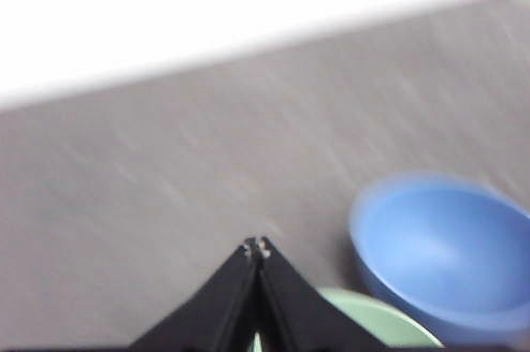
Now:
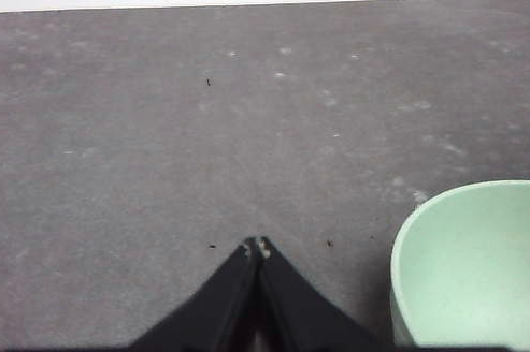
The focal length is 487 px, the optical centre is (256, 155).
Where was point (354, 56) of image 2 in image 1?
[192, 135]
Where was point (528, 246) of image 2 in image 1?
hidden
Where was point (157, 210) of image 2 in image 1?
out of view
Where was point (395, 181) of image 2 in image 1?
hidden
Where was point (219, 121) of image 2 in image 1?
[81, 242]
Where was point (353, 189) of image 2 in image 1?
hidden
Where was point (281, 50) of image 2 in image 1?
[127, 141]
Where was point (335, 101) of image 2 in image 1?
[181, 193]
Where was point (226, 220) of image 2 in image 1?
hidden
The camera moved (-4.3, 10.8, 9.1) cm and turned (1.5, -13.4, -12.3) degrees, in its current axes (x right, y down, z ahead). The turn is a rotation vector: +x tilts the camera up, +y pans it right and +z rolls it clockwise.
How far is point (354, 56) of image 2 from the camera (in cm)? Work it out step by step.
Same point in image 1: (192, 135)
Lens distortion: small
Corrected for the turn = (192, 135) rotated by (-1.5, 13.4, 12.3) degrees = (310, 147)
Shift in y = 147 - 56 = 91 px
Pixels from centre = 147 - 155 = -8 px
Depth = (focal length × move down - pixels from centre × move ahead) / shift = (487 × 10.8 - (-8) × 9.1) / 91 = (5259.6 - (-72.8)) / 91 = 5332.4 / 91 = 58.6 cm
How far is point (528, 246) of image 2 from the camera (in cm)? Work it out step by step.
Same point in image 1: hidden, so can't triangulate
Depth by eye ≈ 24.3 cm
